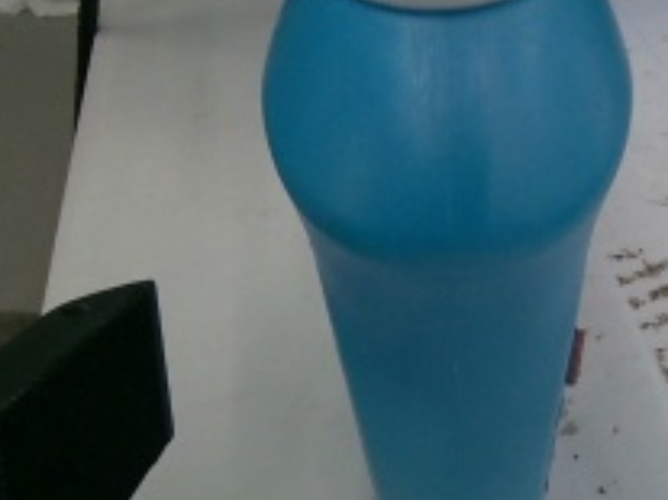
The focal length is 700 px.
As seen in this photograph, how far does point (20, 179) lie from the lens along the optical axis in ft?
4.705

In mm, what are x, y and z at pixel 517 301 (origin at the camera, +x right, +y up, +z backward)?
(26, -7, -95)

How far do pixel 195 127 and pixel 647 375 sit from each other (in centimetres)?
24.0

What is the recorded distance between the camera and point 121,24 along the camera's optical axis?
0.434 m

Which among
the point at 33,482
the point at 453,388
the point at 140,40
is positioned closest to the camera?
the point at 33,482

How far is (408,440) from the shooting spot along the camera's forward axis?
12.7 centimetres

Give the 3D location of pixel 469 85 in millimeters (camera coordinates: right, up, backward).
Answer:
(16, 19, -81)

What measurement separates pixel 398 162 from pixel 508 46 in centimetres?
1.9

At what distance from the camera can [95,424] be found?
0.263 ft

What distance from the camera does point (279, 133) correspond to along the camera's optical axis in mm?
94

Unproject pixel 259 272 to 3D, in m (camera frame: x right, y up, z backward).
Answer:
(-0.029, -0.009, -0.290)

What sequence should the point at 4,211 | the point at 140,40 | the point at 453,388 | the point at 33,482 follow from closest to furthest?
the point at 33,482, the point at 453,388, the point at 140,40, the point at 4,211

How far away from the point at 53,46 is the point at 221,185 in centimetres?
159.0

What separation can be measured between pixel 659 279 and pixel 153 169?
230 mm

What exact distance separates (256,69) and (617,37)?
1.022 ft

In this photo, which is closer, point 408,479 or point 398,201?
point 398,201

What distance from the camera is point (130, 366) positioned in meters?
0.088

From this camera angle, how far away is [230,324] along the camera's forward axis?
275 millimetres

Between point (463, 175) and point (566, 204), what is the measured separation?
0.014 metres

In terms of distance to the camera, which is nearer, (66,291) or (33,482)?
(33,482)

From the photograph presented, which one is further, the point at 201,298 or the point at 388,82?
the point at 201,298

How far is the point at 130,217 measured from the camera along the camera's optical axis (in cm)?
32.3

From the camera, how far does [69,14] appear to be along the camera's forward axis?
1824 millimetres
